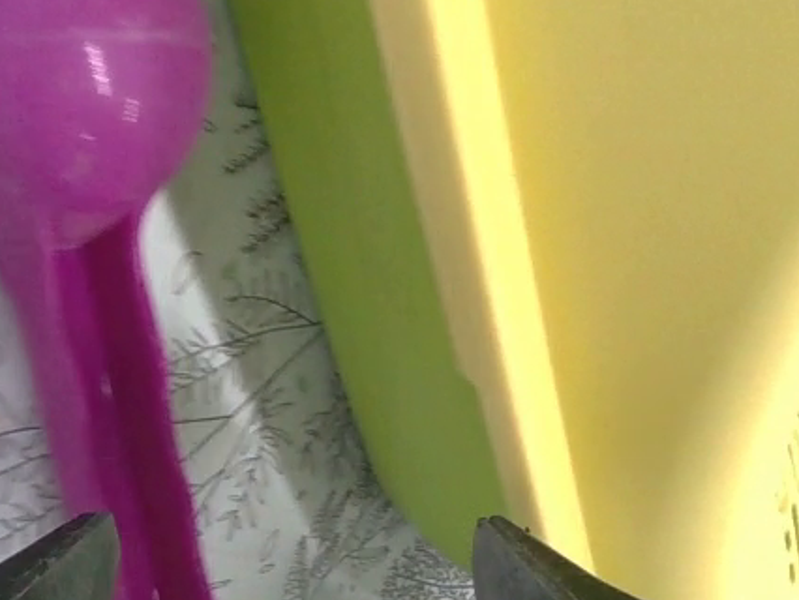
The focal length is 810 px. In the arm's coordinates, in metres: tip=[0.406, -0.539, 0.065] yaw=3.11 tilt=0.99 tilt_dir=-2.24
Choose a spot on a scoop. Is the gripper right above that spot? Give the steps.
Scoop: at (34, 66)
Going straight down, the gripper lands at: (153, 482)
Gap right in the picture ≈ -0.043 m
Gap up in the picture ≈ 0.075 m
Picture right, in the arm's axes = (cos(yaw), sin(yaw)) = (cos(3.11), sin(3.11)) = (-1.000, 0.032)
Picture up, in the arm's axes = (-sin(yaw), cos(yaw)) = (-0.032, -1.000)
Move = gap right · picture right + gap up · picture up = -0.043 · (-1.000, 0.032) + 0.075 · (-0.032, -1.000) = (0.041, -0.076) m
Target = tip + move = (0.406, -0.539) + (0.041, -0.076) = (0.447, -0.615) m
Length of the move = √(0.041² + (-0.076)²) = 0.086 m
Lined up (within 0.02 m)? 0.086 ≥ 0.02, so no
